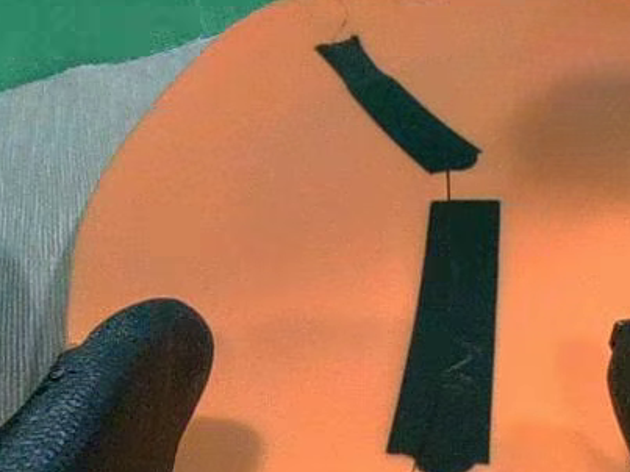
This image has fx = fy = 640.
<question>Depth to the spot at pixel (399, 116), please. I need it in cm.</question>
<answer>The range from the camera to the spot at pixel (399, 116) is 19.8 centimeters.</answer>
<question>Work out how far the spot at pixel (260, 166) is from the camera's viewpoint. I need it in cm.</question>
<answer>The spot at pixel (260, 166) has a depth from the camera of 18.3 centimeters.</answer>
<question>Find the depth of the spot at pixel (508, 125). I need it in cm.</question>
<answer>From the viewpoint of this photo, the spot at pixel (508, 125) is 18.7 centimeters away.</answer>
